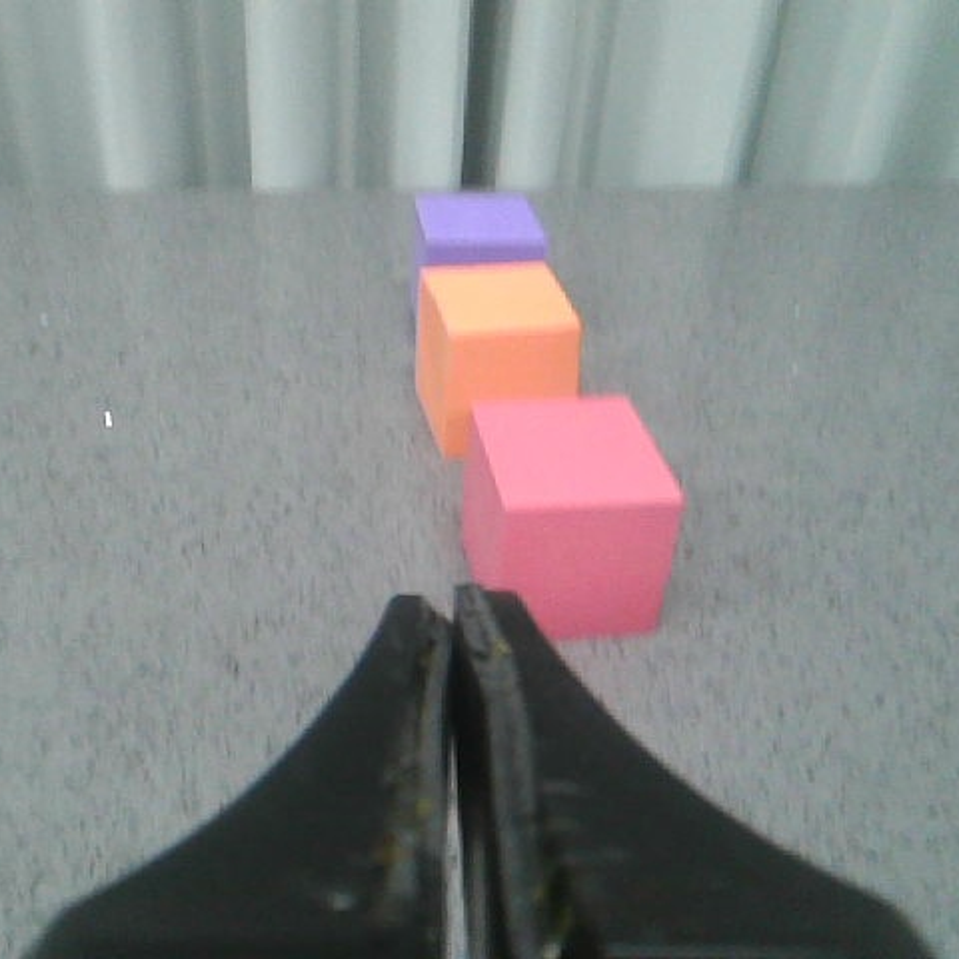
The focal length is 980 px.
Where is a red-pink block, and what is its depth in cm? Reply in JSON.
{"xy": [574, 498], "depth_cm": 31.4}
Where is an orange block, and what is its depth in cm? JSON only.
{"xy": [498, 324], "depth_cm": 40.8}
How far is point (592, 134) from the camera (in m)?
0.739
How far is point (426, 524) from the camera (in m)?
0.395
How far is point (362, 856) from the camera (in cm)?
6.3
